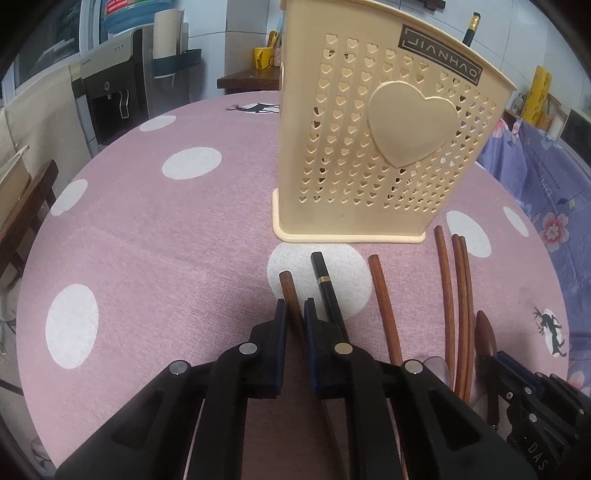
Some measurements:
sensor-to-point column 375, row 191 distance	13.2 centimeters
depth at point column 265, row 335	8.9 centimeters
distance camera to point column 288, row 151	10.9 centimeters
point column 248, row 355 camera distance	7.3 centimeters
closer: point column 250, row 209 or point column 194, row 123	point column 250, row 209
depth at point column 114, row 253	13.8 centimeters
